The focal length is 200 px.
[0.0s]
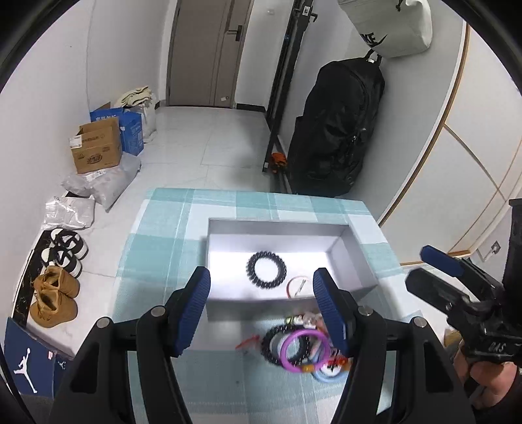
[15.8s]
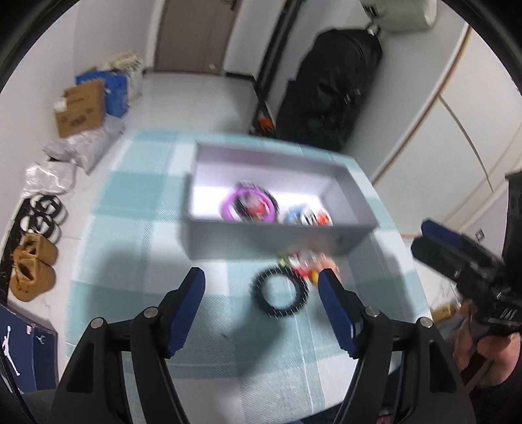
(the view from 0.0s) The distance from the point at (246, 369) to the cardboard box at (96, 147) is 107.3 centimeters.
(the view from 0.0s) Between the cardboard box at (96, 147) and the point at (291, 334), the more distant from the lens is the cardboard box at (96, 147).
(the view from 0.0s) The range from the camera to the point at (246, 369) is 16.2 centimeters.
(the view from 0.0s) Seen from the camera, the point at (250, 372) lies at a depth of 16.0 centimeters.
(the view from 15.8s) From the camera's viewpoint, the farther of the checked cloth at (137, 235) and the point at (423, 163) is the point at (423, 163).
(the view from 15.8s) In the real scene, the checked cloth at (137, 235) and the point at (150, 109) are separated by 137.0 centimeters, point to point.
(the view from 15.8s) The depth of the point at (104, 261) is 14.1 centimeters.
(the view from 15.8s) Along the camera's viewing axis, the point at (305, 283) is 18.2 centimeters out.
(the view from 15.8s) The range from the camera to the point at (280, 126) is 60.0 centimeters.
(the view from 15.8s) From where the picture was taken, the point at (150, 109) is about 108.0 centimeters away.
